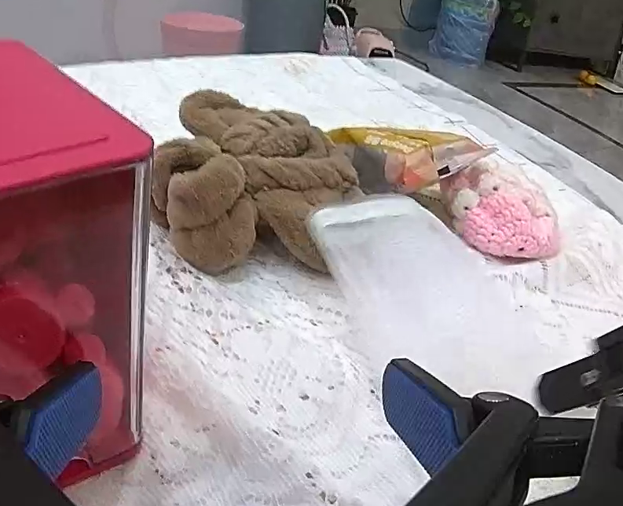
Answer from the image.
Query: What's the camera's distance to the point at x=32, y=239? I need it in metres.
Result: 0.130m
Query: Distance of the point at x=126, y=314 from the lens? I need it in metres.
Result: 0.165m
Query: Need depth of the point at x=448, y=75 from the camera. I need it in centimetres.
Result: 230.6cm
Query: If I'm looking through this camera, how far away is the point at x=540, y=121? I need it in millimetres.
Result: 2040mm
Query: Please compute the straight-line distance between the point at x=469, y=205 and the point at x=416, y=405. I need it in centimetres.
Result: 24.6cm
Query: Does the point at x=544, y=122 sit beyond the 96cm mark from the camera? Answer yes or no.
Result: Yes
